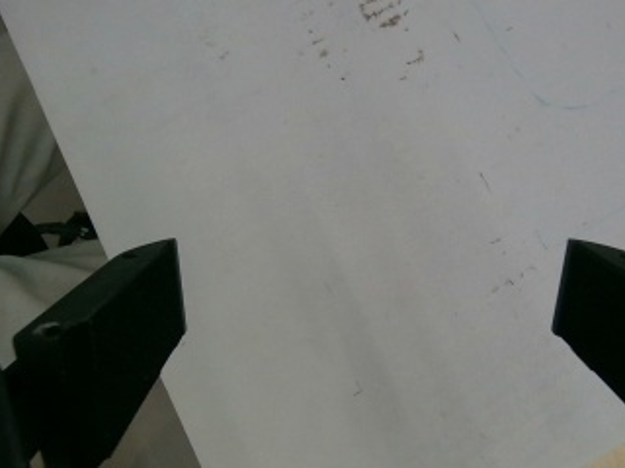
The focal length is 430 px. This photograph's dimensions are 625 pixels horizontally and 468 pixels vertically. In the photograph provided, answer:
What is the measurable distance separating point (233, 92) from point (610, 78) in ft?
0.86

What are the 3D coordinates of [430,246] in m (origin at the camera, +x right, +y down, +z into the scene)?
(0.076, 0.008, 0.268)

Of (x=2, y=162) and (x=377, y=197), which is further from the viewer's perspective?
(x=2, y=162)

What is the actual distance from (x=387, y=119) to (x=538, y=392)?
0.20 m

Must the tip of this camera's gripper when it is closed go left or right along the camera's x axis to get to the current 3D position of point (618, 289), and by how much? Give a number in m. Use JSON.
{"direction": "right", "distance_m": 0.045}

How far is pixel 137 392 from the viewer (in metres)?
0.08

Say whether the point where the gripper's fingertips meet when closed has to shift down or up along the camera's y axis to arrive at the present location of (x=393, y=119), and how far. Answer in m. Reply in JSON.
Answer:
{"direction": "up", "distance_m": 0.083}

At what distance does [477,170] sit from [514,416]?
0.510ft

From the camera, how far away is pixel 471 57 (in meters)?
0.29

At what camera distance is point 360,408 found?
0.25 metres

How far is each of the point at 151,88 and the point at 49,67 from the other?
0.07m

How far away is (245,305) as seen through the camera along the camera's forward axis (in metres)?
0.26

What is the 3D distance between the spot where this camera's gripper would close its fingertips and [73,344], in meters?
0.07

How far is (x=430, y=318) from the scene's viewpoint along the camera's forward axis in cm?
26.1

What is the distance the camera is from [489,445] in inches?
9.73

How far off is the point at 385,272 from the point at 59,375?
220 millimetres

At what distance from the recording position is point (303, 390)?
253 millimetres

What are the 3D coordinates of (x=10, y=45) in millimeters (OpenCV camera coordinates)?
(-308, -193, 443)

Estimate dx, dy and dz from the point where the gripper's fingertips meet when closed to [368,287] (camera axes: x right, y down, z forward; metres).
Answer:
(0.022, 0.027, 0.152)

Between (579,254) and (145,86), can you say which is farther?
(145,86)

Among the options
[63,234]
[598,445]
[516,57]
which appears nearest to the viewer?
[598,445]

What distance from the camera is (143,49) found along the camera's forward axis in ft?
0.96

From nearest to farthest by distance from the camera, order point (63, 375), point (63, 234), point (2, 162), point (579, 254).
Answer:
point (63, 375), point (579, 254), point (2, 162), point (63, 234)

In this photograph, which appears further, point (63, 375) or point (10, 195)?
point (10, 195)

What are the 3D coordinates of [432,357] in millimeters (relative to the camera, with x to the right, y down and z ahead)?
(74, 76, 256)

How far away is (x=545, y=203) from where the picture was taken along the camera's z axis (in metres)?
0.27

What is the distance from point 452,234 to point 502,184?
0.05m
